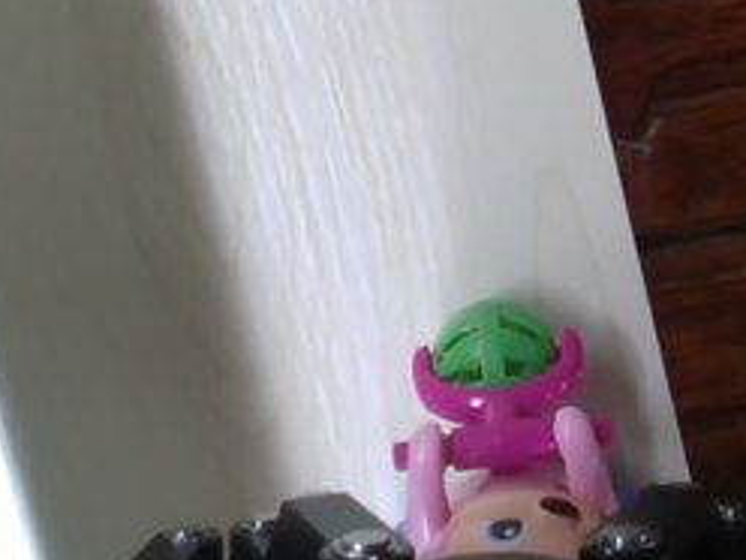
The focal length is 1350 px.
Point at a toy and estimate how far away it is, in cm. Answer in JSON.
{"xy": [497, 383], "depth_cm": 27.9}
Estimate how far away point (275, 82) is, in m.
0.299
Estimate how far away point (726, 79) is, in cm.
56.3
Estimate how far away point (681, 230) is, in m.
0.571
